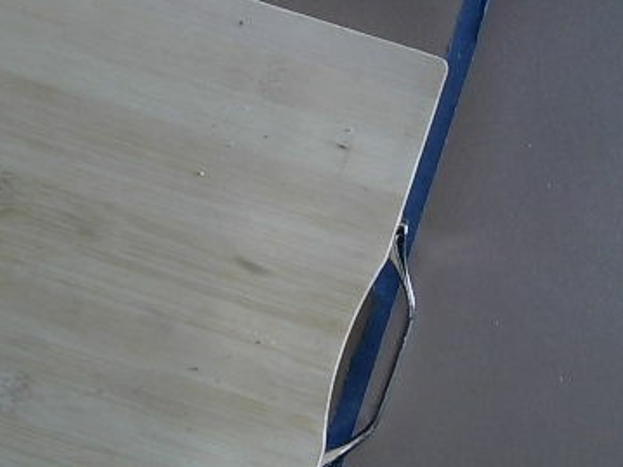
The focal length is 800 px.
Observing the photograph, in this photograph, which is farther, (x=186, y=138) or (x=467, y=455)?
(x=467, y=455)

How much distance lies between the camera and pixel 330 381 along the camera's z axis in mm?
325

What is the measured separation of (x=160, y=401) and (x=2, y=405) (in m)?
0.07

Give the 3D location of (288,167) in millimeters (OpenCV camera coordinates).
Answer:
(-9, -26, 316)

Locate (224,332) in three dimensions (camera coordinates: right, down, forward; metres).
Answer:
(-0.035, 0.040, 0.322)

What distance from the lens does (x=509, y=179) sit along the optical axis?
32.7 centimetres

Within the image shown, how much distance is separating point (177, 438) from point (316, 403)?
0.06 m

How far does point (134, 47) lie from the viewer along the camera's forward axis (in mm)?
312

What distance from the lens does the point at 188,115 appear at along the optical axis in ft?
1.03

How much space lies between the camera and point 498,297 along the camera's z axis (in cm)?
33.2

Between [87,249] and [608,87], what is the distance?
0.715 feet

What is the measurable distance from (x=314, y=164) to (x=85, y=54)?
0.10 metres

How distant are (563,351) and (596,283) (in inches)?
1.21

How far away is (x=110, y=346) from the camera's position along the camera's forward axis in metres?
0.32

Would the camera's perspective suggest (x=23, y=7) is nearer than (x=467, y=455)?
Yes

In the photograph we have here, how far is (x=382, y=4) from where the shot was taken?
320 mm

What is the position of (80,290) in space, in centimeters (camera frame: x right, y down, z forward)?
(-9.3, 2.3, 32.0)

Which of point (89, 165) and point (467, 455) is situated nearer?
point (89, 165)

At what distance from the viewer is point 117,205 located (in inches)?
12.48

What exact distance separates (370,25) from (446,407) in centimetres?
16.0

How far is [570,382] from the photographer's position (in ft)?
1.10
